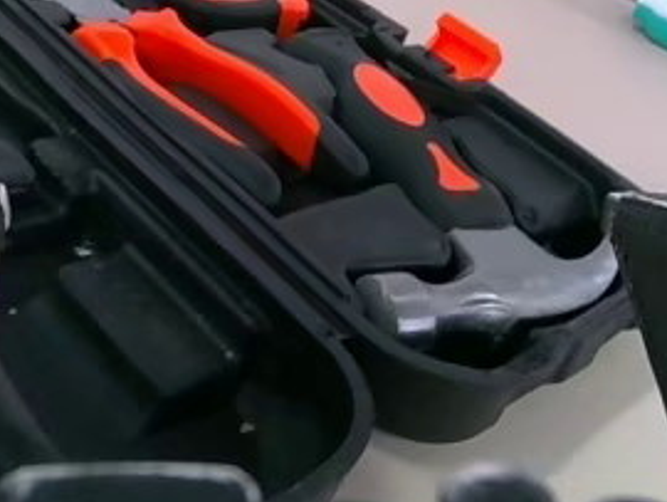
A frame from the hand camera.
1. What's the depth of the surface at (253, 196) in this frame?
25.3 centimetres.
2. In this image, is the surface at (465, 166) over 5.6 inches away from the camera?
Yes.
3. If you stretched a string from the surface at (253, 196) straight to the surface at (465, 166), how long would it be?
7.6 centimetres.
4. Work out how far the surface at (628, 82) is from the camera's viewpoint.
48.6 centimetres.
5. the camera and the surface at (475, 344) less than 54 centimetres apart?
Yes.
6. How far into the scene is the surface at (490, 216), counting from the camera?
28.2 centimetres.
